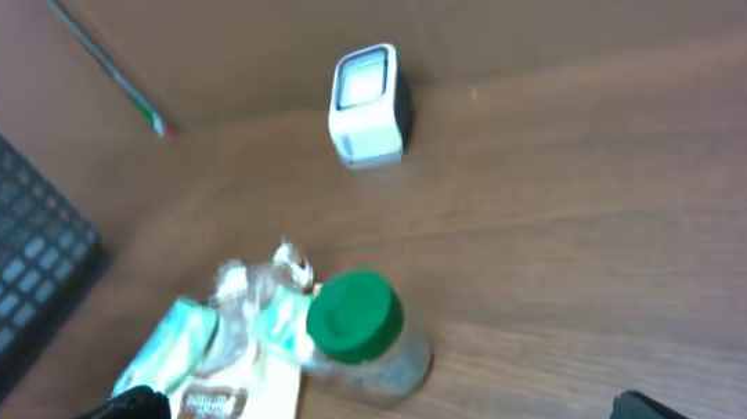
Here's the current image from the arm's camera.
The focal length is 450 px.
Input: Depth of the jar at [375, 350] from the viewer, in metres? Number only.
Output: 0.293
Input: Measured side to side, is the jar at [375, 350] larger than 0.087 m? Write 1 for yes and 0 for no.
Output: 0
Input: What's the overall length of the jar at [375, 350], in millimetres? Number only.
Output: 103
